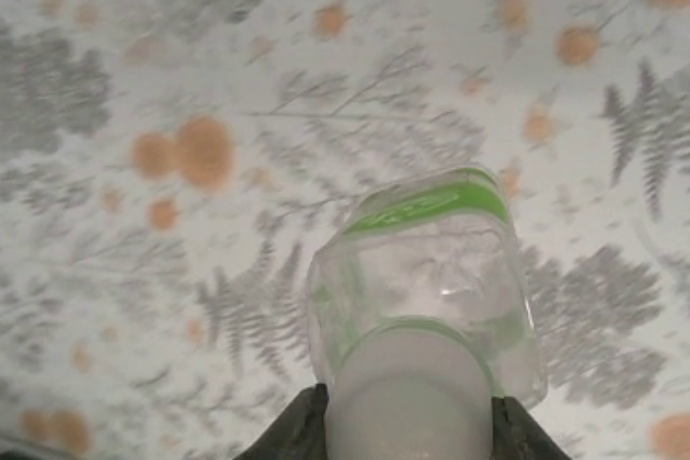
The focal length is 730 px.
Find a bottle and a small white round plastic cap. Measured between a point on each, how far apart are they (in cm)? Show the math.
Bottle: pixel (421, 330), depth ≈ 14.5 cm
Small white round plastic cap: pixel (411, 399), depth ≈ 13.2 cm
Gap in the image plane ≈ 1.2 cm
Depth gap = 14.5 − 13.2 = 1.3 cm
Distance = √(gap in the image plane² + depth gap²) = √(1.2² + 1.3²) = 1.8 cm
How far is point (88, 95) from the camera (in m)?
0.486
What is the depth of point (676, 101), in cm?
35.3
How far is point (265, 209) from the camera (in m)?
0.456
